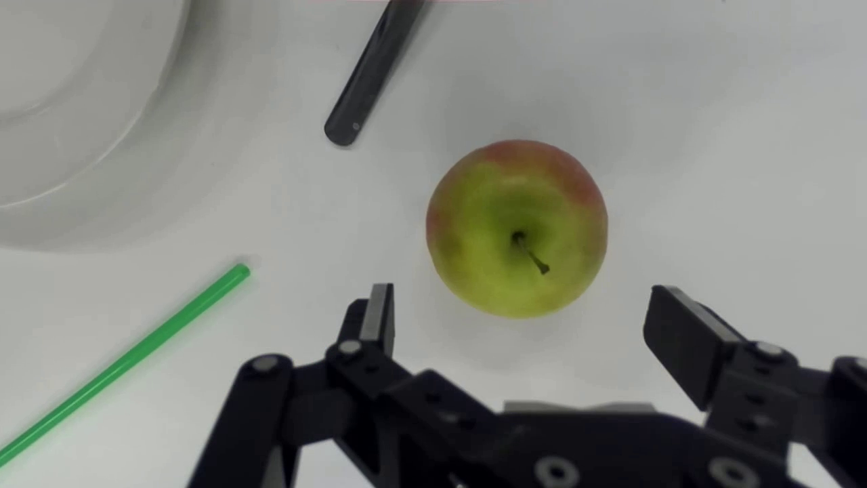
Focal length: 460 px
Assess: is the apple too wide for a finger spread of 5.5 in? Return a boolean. false
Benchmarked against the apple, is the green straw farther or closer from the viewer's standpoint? farther
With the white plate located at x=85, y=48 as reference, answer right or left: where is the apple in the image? right
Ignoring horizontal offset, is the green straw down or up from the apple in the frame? down
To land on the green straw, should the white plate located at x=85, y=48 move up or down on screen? down
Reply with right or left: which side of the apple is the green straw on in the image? left
